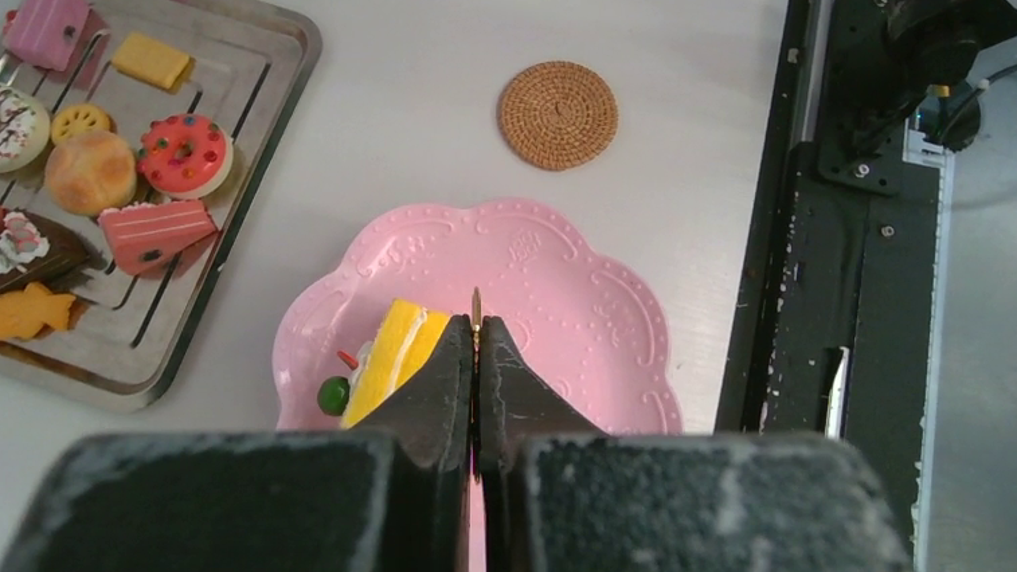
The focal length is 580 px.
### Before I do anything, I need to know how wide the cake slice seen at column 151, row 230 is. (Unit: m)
0.043 m.

